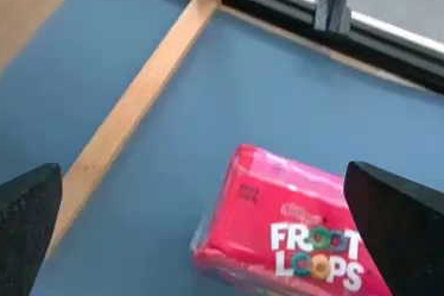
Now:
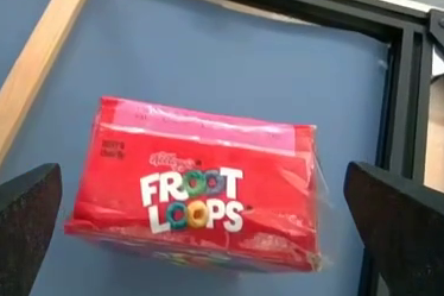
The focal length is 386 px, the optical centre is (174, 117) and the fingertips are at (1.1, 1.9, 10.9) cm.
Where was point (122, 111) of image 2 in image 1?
[260, 160]
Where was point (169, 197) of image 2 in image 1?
[295, 246]
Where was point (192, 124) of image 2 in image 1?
[322, 184]
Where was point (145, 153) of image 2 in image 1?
[277, 202]
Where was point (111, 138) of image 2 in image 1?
[247, 182]
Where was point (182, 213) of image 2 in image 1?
[306, 263]
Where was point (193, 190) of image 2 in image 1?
[317, 244]
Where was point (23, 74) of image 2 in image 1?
[137, 94]
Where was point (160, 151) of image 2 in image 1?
[291, 203]
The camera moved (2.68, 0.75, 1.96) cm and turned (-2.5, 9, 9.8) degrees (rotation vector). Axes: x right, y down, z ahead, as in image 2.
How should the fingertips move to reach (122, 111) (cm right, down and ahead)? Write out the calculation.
In image 1: (260, 160)
Lens distortion: small
With the camera's turn undone = (260, 160) rotated by (2.5, -9, -9.8) degrees = (203, 133)
Parallax in x = 203 - 122 = 81 px
Pixels from centre = 203 - 174 = 29 px
Depth = (focal length * move right - pixels from centre * move ahead) / parallax = (386 * 2.68 - 29 * 1.96) / 81 = (1034.48 - 56.84) / 81 = 977.64 / 81 = 12.1 cm
Right of the camera = (x - centre x) * depth / focal length = (122 - 174) * 12.1 / 386 = -1.6 cm
Down from the camera = (y - centre y) * depth / focal length = (111 - 117) * 12.1 / 386 = -0.2 cm
Offset = (right, down, depth) - fingertips = (-1.6, -0.2, 12.1) - (1.1, 1.9, 10.9) = (-2.7, -2.1, 1.2) cm
Between the fingers? no
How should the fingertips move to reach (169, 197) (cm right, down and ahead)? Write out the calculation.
In image 1: (295, 246)
Lens distortion: small
With the camera's turn undone = (295, 246) rotated by (2.5, -9, -9.8) degrees = (248, 207)
Parallax in x = 248 - 169 = 79 px
Pixels from centre = 248 - 174 = 74 px
Depth = (focal length * move right - pixels from centre * move ahead) / parallax = (386 * 2.68 - 74 * 1.96) / 79 = (1034.48 - 145.04) / 79 = 889.44 / 79 = 11.3 cm
Right of the camera = (x - centre x) * depth / focal length = (169 - 174) * 11.3 / 386 = -0.1 cm
Down from the camera = (y - centre y) * depth / focal length = (197 - 117) * 11.3 / 386 = 2.3 cm
Offset = (right, down, depth) - fingertips = (-0.1, 2.3, 11.3) - (1.1, 1.9, 10.9) = (-1.2, 0.4, 0.4) cm
Between the fingers? yes
